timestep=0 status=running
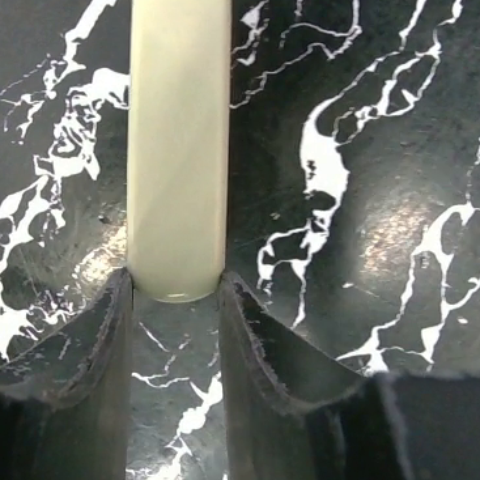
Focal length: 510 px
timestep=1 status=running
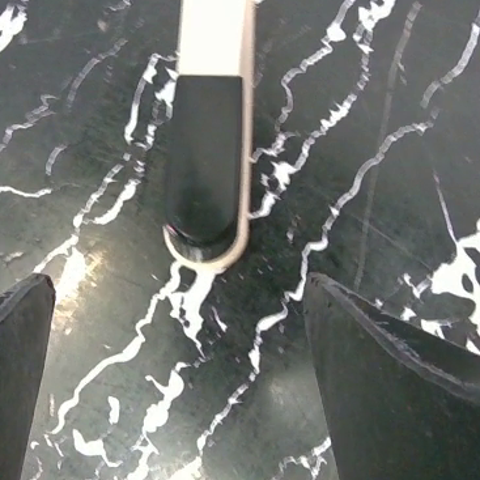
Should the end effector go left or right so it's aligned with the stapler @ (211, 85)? Right.
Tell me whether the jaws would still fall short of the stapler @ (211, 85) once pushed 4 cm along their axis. Yep.
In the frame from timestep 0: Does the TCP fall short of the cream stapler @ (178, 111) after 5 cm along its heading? Nope.
